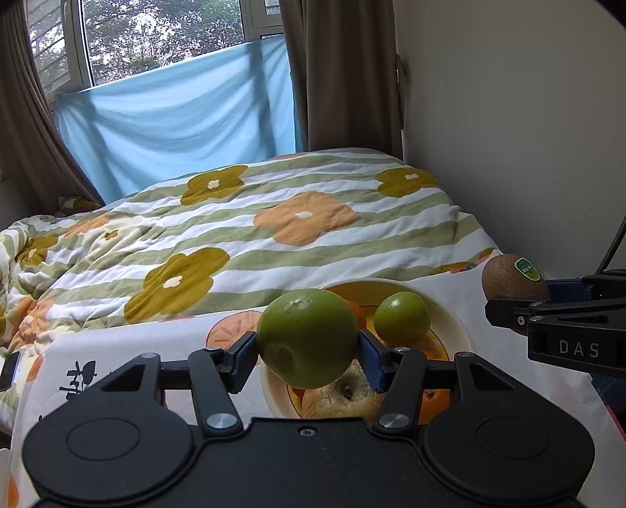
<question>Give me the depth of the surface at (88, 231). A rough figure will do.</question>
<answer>0.90 m</answer>
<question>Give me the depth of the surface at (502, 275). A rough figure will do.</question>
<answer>0.16 m</answer>
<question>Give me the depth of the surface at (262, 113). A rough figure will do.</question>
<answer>1.34 m</answer>
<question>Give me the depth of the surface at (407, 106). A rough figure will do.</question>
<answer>1.16 m</answer>
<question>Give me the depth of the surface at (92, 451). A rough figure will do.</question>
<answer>0.04 m</answer>
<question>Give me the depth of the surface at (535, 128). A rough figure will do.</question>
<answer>0.54 m</answer>
